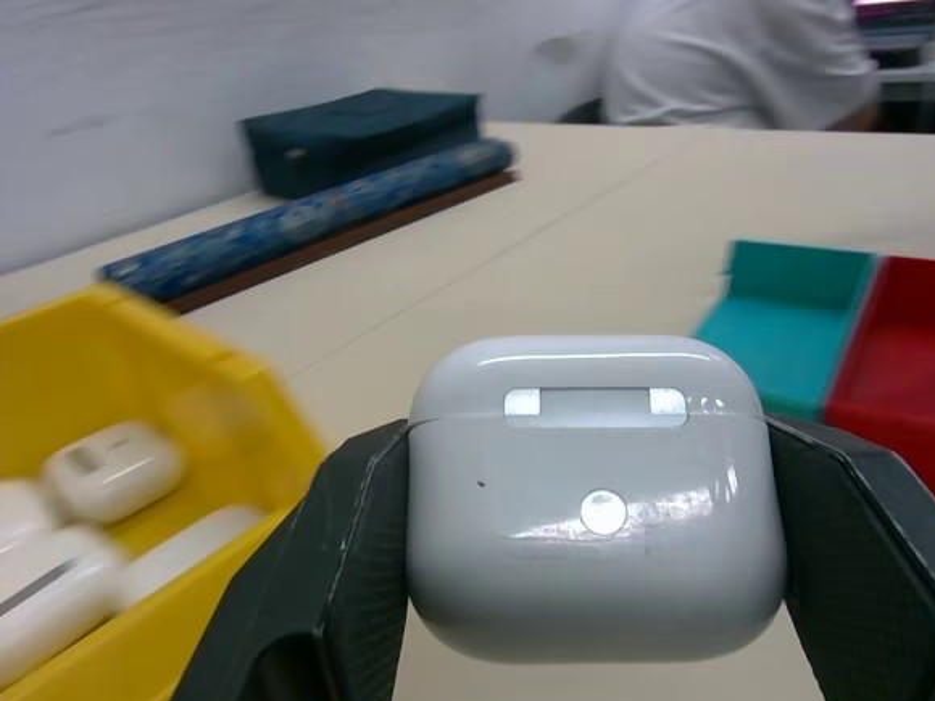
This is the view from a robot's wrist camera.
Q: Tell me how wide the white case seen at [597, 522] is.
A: 49 mm
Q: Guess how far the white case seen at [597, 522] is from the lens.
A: 80 mm
